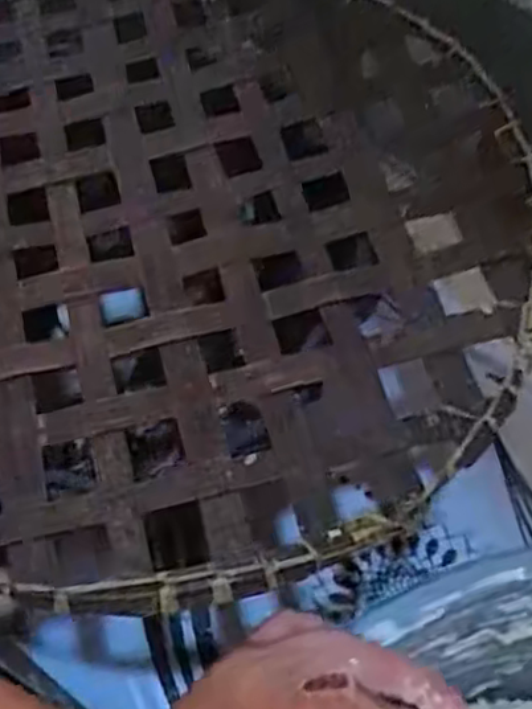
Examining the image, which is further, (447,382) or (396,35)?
(396,35)

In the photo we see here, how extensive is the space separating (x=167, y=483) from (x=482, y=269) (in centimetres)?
17.1

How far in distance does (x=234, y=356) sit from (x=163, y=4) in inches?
9.58

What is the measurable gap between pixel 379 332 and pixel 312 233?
0.196ft

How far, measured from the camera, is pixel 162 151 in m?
0.455

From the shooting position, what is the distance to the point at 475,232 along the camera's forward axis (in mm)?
415

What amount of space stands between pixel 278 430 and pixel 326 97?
190 millimetres

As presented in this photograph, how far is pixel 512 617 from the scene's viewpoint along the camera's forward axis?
15.53 inches

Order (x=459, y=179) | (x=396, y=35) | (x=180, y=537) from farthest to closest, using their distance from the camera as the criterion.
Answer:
1. (x=396, y=35)
2. (x=459, y=179)
3. (x=180, y=537)

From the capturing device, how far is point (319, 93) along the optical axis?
465 millimetres

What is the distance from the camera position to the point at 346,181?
0.429 m

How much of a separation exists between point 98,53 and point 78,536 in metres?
0.287

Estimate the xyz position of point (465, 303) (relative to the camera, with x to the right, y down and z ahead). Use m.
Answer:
(0.086, -0.022, 0.397)

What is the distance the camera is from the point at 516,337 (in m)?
0.379

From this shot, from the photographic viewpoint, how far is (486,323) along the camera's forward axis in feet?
1.278

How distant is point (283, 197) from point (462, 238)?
86 millimetres

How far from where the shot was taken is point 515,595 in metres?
0.379

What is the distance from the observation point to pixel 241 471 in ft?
1.176

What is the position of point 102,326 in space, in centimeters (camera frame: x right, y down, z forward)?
(-7.7, -1.3, 40.3)

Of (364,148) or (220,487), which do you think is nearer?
(220,487)

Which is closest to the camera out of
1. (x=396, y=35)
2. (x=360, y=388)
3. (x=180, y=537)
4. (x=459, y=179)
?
(x=180, y=537)

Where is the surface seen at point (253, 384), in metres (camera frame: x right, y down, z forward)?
(-0.006, 0.013, 0.383)

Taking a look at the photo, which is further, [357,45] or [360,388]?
[357,45]
